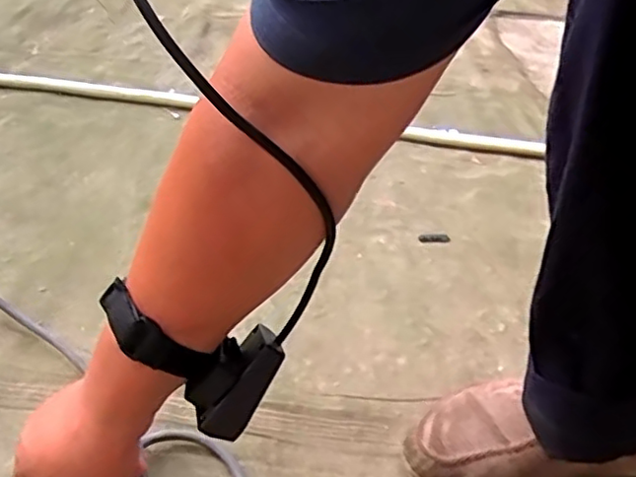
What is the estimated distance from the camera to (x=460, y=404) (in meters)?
0.571

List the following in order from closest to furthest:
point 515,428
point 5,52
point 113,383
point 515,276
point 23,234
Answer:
point 113,383, point 515,428, point 23,234, point 515,276, point 5,52

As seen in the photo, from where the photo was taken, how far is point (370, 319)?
0.690 metres

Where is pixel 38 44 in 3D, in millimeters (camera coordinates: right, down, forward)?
(-576, -402, 1261)

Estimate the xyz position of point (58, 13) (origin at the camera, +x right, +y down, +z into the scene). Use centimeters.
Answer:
(-61.2, -53.4, 144.8)

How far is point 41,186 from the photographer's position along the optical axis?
0.807m

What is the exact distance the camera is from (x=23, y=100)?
1032 millimetres

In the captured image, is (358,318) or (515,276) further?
(515,276)

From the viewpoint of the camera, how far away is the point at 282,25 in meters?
0.246

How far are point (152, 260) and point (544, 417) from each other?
0.303m

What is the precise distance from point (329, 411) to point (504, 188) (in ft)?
1.744

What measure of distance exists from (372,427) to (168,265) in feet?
1.053

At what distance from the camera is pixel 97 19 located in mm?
1447

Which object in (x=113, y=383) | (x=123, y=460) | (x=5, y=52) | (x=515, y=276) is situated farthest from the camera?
(x=5, y=52)

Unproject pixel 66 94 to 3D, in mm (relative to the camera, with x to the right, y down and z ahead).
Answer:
(-445, -257, 1087)

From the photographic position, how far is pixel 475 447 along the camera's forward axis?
1.747 ft

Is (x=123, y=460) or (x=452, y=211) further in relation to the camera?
(x=452, y=211)

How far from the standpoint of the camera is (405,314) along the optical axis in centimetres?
70.8

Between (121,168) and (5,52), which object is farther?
(5,52)

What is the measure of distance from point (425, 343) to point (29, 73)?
2.979 feet

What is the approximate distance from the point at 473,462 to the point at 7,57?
1.106 metres

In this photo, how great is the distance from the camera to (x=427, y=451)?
20.92 inches

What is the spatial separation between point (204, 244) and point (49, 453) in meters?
0.186
